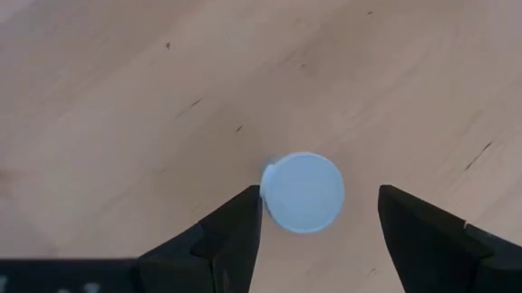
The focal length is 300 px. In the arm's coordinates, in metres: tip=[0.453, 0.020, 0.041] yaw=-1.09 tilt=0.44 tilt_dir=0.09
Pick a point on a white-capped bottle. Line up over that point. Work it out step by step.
White-capped bottle: at (304, 192)
Going straight down, the gripper lands at: (317, 205)
Offset right in the image: about -0.008 m
Offset up in the image: about 0.006 m
Image right, in the arm's axes = (cos(yaw), sin(yaw)) = (cos(-1.09), sin(-1.09)) = (0.462, -0.887)
Image up, in the arm's axes = (-sin(yaw), cos(yaw)) = (0.887, 0.462)
Move = offset right * image right + offset up * image up = -0.008 * (0.462, -0.887) + 0.006 * (0.887, 0.462) = (0.002, 0.010) m
Target = tip + move = (0.453, 0.020) + (0.002, 0.010) = (0.455, 0.030) m
Distance to move = sqrt(0.002^2 + 0.010^2) = 0.010 m
Lined up before moving (within 0.02 m)? 0.010 < 0.02, so yes
